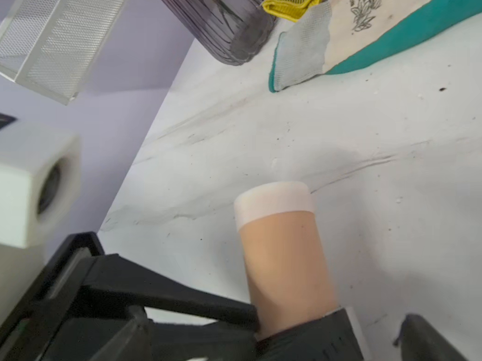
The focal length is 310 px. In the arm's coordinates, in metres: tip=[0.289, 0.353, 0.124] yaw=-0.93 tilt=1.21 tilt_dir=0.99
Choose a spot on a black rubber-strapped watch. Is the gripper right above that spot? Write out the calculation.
Black rubber-strapped watch: pixel (309, 357)
Where the gripper would land: (411, 358)
Gap right in the picture ≈ -0.020 m
Gap up in the picture ≈ -0.002 m
Picture right, in the arm's axes = (cos(yaw), sin(yaw)) = (cos(-0.93), sin(-0.93)) = (0.598, -0.802)
Picture up, in the arm's axes = (-sin(yaw), cos(yaw)) = (0.802, 0.598)
Move = gap right × picture right + gap up × picture up = -0.020 × (0.598, -0.802) + (-0.002) × (0.802, 0.598) = (-0.014, 0.015) m
Goal = tip + move = (0.289, 0.353) + (-0.014, 0.015) = (0.275, 0.368) m
Distance to move = √((-0.014)² + 0.015²) = 0.021 m
Lined up (within 0.02 m)? 0.021 ≥ 0.02, so no
